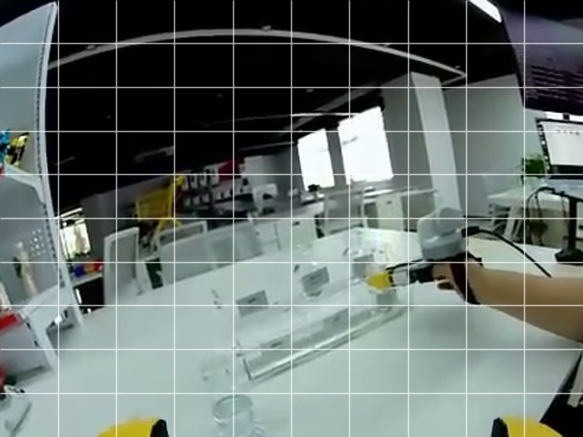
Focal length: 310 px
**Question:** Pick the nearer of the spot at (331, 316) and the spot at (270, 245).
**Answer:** the spot at (331, 316)

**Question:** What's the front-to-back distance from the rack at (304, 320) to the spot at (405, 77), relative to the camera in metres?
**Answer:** about 3.72 metres

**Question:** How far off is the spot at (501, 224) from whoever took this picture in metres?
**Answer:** about 2.26 metres

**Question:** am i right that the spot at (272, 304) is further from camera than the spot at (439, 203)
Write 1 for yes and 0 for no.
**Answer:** 0

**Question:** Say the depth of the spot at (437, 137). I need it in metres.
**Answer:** about 4.24 metres

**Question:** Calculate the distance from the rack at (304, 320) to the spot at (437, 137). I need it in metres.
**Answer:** about 4.60 metres

